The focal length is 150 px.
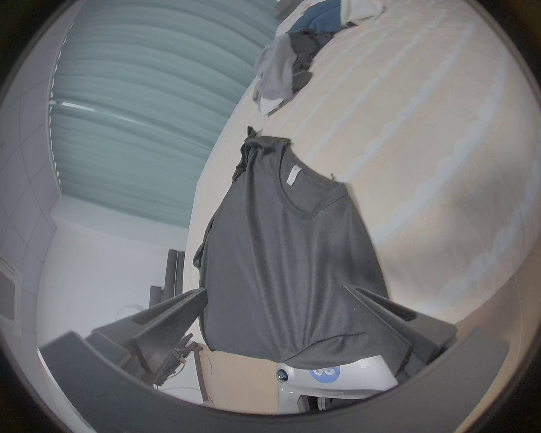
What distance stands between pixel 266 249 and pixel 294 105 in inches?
12.40

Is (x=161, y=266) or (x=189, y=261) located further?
(x=161, y=266)

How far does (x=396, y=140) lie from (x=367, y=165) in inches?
1.65

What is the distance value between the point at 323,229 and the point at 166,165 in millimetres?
2031

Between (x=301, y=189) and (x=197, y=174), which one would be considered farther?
(x=197, y=174)

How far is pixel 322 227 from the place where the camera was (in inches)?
6.28

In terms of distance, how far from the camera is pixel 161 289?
1.73m

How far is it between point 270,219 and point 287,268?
9.0 cm

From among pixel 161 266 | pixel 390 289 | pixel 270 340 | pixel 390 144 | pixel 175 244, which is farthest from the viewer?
pixel 175 244

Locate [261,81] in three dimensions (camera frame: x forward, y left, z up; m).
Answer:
(0.278, 0.022, 0.330)

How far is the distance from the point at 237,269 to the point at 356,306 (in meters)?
0.26

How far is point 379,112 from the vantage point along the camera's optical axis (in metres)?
0.13

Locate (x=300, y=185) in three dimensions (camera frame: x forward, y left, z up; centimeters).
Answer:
(21.4, -4.6, 4.7)

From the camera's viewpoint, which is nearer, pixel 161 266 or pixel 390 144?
pixel 390 144

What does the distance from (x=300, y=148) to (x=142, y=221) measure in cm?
288.9

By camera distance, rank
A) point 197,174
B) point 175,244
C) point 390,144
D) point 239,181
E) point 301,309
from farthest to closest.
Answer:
point 175,244, point 197,174, point 239,181, point 301,309, point 390,144

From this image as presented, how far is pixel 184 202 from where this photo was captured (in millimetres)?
2073

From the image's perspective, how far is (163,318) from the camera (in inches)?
1.88

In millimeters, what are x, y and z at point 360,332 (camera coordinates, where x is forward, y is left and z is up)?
(95, -81, -103)

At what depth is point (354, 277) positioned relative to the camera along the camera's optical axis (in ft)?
0.39

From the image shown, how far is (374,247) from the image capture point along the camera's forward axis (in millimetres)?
114

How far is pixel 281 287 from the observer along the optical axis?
188 mm

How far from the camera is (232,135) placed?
688 mm
